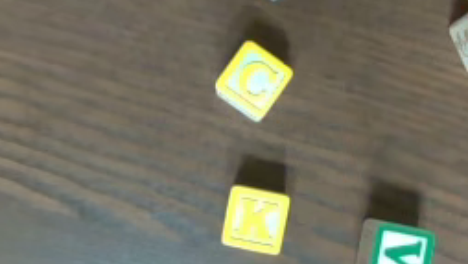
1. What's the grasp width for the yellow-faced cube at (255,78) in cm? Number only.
3.0
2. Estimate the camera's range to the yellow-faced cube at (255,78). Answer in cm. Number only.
30.4
